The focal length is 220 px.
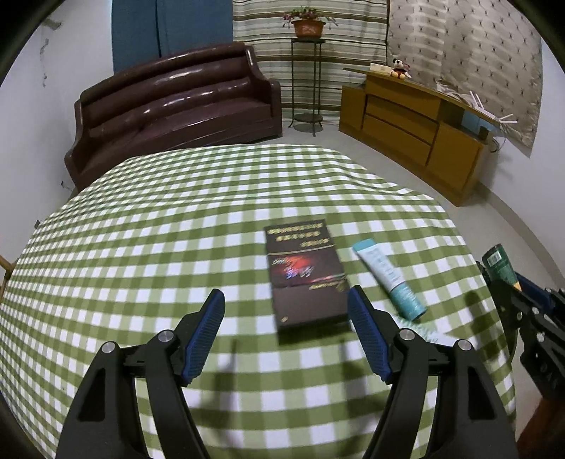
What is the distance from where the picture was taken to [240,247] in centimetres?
19.0

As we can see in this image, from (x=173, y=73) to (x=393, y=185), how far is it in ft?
6.707

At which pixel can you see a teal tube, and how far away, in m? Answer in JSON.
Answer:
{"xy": [388, 278], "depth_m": 0.154}

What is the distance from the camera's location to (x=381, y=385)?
0.107m

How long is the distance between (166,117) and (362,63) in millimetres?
1831

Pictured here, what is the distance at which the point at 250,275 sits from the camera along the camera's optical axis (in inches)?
6.71

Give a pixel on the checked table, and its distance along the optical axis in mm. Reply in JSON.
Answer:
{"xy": [141, 247], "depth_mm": 192}

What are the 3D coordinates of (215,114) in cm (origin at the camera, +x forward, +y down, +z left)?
(136.6, -91.3, 51.6)

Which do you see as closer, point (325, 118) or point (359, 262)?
point (359, 262)

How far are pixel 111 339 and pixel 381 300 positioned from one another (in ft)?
0.735

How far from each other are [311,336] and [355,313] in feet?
0.163

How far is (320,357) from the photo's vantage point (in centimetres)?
12.6

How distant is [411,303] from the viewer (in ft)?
0.429

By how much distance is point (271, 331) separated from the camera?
0.456 feet

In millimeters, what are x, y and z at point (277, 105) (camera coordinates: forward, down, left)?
(1498, -1048, 65)

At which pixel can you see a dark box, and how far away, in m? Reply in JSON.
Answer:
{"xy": [305, 275], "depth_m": 0.145}

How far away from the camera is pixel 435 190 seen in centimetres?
121.2

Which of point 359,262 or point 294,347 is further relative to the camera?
point 359,262

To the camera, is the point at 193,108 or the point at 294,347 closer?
the point at 294,347

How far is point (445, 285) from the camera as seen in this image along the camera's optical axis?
152 millimetres
